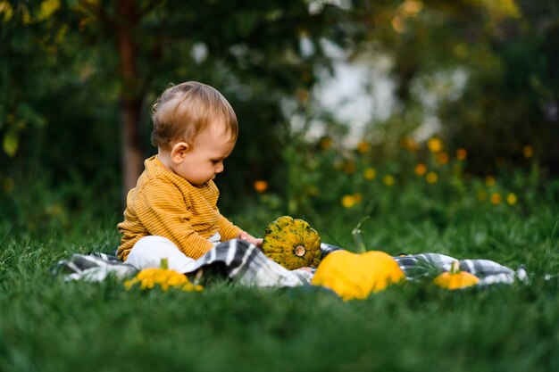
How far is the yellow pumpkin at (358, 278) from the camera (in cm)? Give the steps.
Edge pixels: (314, 273), (405, 277)
True size ≈ 31.6 cm
Apparent size = √((405 - 314)² + (277 - 273)²) = 91 px
Focal length ≈ 630 px
Distance from the camera = focal length × true size / apparent size = 630 × 31.6 / 91 = 218.8 cm
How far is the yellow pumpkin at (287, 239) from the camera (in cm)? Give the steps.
Edge pixels: (261, 245), (321, 245)
True size ≈ 26.8 cm
Apparent size = 321 - 261 = 60 px
Distance from the camera = focal length × true size / apparent size = 630 × 26.8 / 60 = 281.4 cm
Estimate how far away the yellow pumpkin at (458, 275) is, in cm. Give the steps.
Edge pixels: (452, 262), (477, 284)
True size ≈ 11.4 cm
Apparent size = √((477 - 452)² + (284 - 262)²) = 33 px
Distance from the camera = focal length × true size / apparent size = 630 × 11.4 / 33 = 217.6 cm
